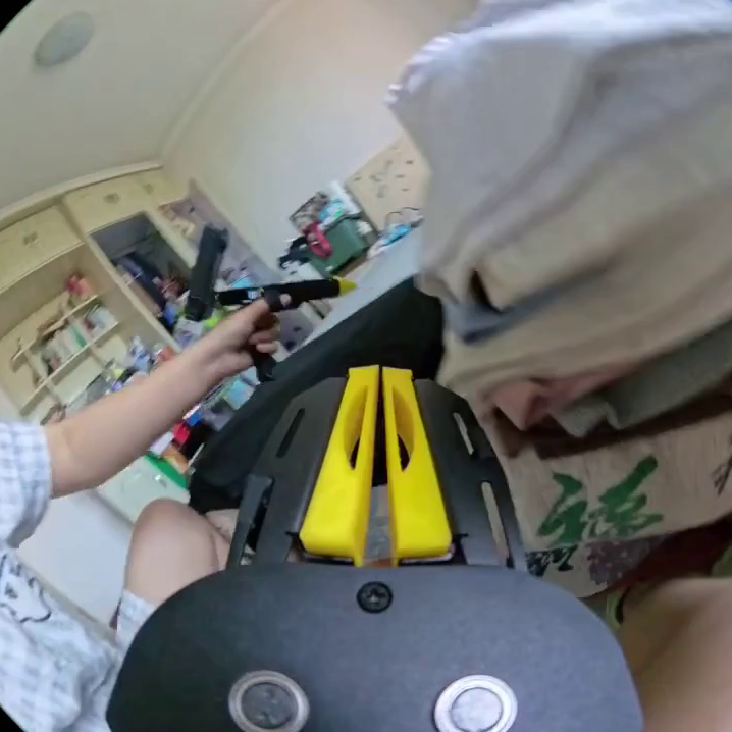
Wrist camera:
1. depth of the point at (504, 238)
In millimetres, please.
about 140 millimetres
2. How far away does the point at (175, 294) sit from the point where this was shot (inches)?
about 111.0 inches
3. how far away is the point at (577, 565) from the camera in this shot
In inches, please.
about 11.6 inches
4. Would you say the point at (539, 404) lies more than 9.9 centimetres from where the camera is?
yes
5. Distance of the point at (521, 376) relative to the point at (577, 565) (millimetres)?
about 373 millimetres
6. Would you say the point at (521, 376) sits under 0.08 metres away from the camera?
no
